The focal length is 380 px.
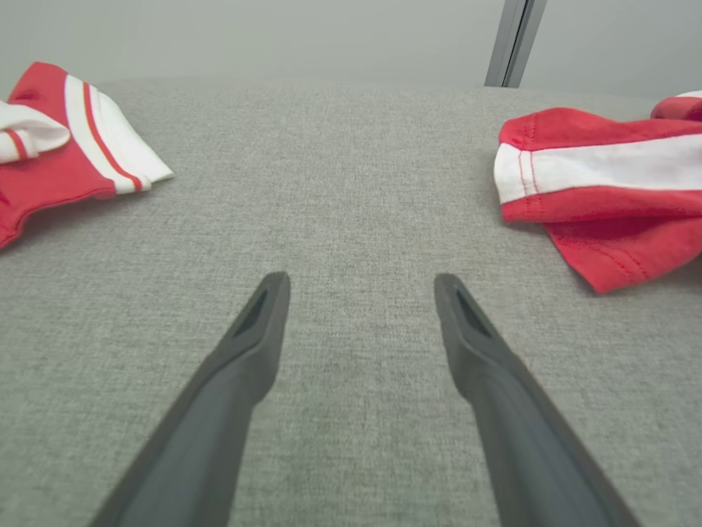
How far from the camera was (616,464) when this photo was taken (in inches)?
4.37

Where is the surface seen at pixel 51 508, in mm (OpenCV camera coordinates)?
(-85, 70, 110)

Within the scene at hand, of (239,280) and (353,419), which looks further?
(239,280)

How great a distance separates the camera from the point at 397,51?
1.940 feet

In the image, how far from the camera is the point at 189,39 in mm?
606

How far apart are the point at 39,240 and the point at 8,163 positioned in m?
0.040

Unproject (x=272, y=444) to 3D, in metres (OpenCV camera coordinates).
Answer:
(-0.024, 0.055, 0.119)

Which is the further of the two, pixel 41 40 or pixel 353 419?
pixel 41 40

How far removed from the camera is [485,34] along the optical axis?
562 mm

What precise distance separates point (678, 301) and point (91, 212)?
0.272 metres

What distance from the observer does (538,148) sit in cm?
18.4

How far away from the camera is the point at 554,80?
2.004 ft

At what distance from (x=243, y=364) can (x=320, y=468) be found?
5.6 centimetres

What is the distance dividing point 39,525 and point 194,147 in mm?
194

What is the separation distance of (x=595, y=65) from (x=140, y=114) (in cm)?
66.6

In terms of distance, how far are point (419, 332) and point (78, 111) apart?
23.4 centimetres

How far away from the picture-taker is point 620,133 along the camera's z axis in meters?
0.169

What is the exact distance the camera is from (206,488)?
0.201 feet

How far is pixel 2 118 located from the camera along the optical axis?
0.630 feet

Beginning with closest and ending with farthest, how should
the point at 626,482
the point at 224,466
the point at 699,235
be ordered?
the point at 224,466, the point at 626,482, the point at 699,235

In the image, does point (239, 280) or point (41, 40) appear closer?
point (239, 280)

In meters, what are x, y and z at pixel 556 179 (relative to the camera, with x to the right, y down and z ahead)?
(0.093, -0.038, 0.167)

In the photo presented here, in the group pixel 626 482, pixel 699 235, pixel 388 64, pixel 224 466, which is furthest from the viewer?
pixel 388 64
